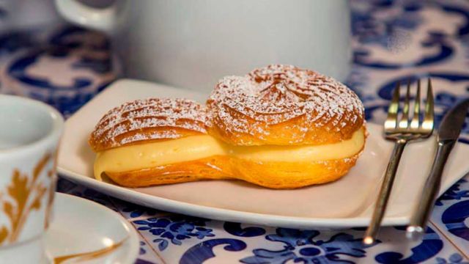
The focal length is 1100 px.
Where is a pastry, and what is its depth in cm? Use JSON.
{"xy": [237, 133], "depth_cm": 50.3}
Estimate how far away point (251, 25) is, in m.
0.591
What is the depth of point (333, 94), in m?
0.524
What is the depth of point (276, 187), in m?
0.514
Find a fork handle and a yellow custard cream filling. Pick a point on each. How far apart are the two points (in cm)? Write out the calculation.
Fork handle: at (385, 192), depth ≈ 48.7 cm
Yellow custard cream filling: at (218, 148), depth ≈ 51.6 cm
Difference in the image plane ≈ 7.6 cm
Depth difference = 51.6 − 48.7 = 2.9 cm
Straight-line distance = √(difference in the image plane² + depth difference²) = √(7.6² + 2.9²) = 8.1 cm
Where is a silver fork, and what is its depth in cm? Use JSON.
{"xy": [401, 138], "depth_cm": 55.2}
